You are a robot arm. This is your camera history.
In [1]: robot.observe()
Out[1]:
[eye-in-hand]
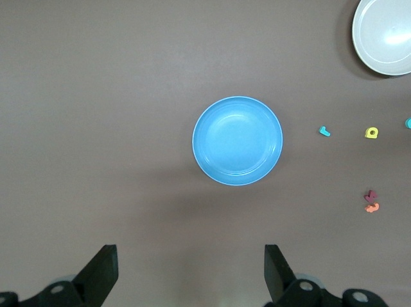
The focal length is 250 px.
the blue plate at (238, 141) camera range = 559 mm
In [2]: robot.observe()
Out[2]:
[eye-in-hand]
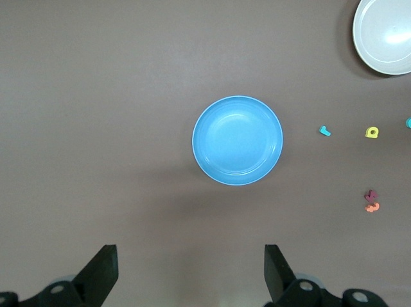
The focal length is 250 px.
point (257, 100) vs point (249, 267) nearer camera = point (257, 100)
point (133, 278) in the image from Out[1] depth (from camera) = 626 mm
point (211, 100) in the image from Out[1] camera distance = 548 mm
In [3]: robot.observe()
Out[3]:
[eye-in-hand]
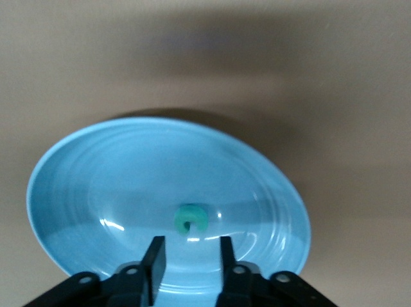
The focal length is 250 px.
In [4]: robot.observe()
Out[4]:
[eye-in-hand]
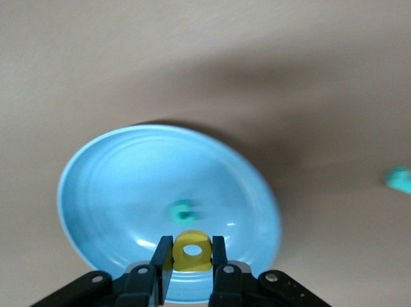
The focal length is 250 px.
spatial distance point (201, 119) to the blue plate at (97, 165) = 102 mm
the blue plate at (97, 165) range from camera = 219 mm
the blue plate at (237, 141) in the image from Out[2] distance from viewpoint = 557 mm
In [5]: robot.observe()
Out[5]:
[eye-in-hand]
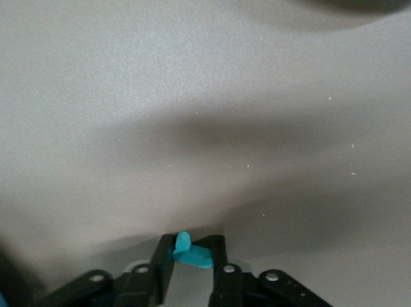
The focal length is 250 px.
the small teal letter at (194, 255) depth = 151 mm
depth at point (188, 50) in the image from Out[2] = 525 mm
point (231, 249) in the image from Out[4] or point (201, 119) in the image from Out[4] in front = point (201, 119) in the image from Out[4]
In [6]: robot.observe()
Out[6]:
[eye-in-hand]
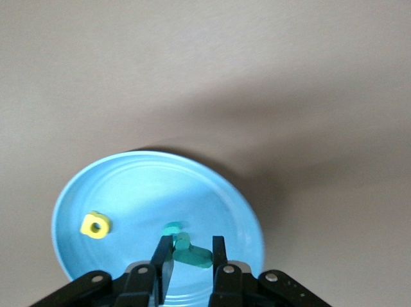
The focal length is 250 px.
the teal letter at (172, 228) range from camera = 237 mm
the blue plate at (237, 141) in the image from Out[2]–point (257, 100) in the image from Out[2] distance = 98 mm
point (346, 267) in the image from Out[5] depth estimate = 161 mm
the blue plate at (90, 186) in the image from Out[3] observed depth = 178 mm
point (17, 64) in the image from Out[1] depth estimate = 527 mm
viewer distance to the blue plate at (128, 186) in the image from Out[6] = 229 mm
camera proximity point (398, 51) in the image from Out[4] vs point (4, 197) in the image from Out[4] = point (398, 51) in the image from Out[4]
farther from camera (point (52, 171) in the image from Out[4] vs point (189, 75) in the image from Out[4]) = point (52, 171) in the image from Out[4]
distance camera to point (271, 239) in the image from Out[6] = 241 mm
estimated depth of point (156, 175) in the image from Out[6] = 222 mm
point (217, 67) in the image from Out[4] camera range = 182 mm
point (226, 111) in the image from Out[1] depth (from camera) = 545 mm
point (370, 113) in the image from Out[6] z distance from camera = 198 mm
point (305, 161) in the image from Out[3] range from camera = 163 mm
